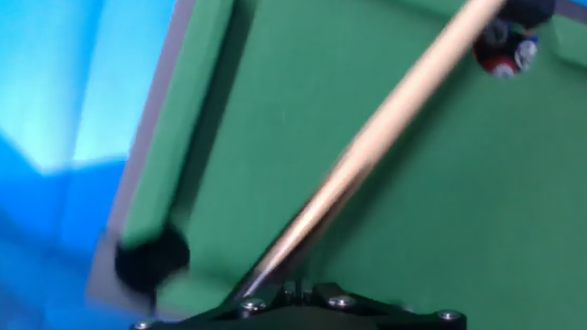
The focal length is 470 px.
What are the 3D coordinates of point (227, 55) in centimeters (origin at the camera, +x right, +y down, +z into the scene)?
(-3.7, -6.2, 27.0)

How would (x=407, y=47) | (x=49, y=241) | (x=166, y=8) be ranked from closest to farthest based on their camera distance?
1. (x=407, y=47)
2. (x=166, y=8)
3. (x=49, y=241)

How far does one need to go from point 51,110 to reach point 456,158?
0.269m

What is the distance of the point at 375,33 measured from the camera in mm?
266

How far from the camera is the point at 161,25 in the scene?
322mm

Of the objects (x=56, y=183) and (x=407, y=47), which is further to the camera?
(x=56, y=183)

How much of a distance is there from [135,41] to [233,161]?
11.8 cm

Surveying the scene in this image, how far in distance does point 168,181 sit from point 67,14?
151mm

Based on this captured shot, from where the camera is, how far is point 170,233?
287 millimetres

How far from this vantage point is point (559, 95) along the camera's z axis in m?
0.264

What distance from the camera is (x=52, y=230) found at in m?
0.342

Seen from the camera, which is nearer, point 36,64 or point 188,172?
point 188,172

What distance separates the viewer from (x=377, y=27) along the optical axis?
0.872ft

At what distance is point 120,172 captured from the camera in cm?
33.6

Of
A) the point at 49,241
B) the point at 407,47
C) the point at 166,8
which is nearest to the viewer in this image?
the point at 407,47

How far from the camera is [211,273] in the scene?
286mm

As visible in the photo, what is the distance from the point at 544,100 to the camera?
0.870ft

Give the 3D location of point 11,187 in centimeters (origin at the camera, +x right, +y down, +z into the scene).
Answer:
(-19.7, 1.6, 34.0)

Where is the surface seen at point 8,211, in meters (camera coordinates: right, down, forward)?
(-0.200, 0.033, 0.342)

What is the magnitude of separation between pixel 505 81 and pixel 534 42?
1.46 inches

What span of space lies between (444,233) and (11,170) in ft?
0.964

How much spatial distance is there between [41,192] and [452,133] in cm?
27.9

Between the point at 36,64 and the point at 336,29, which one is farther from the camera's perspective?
the point at 36,64
